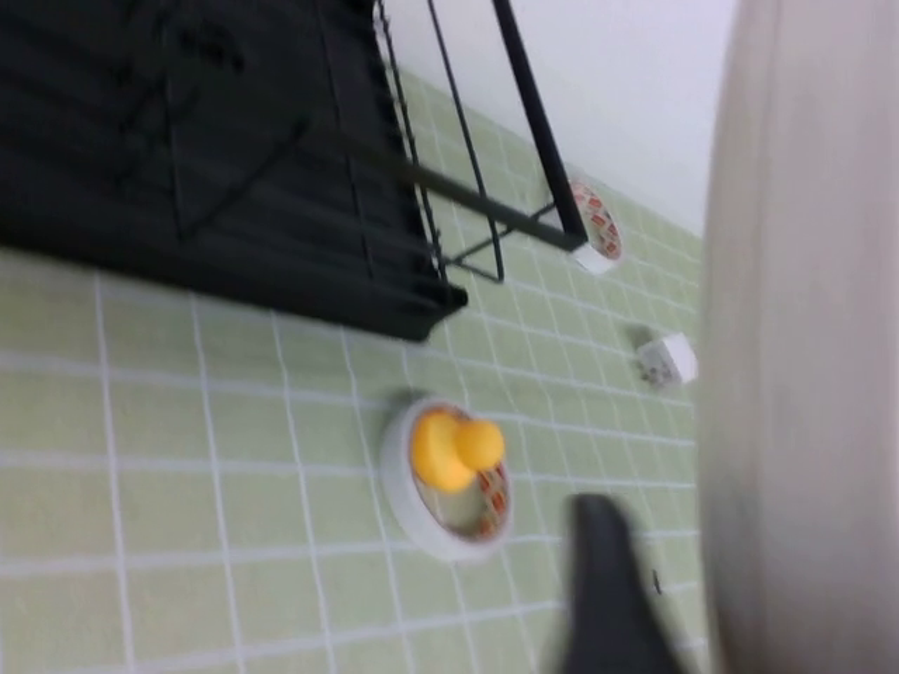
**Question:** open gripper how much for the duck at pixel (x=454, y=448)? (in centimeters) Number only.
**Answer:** 5.0

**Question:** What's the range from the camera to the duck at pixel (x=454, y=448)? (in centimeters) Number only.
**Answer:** 46.7

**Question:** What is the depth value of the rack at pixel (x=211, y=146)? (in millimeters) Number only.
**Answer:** 475

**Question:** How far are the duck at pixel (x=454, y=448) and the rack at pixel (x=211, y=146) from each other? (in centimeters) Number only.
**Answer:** 21.6

